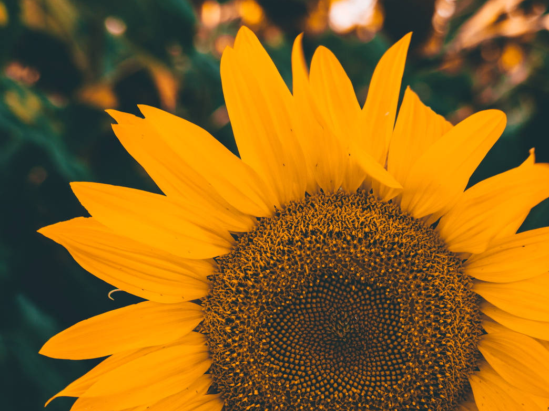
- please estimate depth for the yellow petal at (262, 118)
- about 15.1 inches
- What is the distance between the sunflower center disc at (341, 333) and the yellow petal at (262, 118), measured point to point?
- about 3.4 inches
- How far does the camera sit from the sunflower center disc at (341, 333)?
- about 16.0 inches
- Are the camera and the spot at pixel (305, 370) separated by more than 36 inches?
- no
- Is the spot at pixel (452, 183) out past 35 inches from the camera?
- no
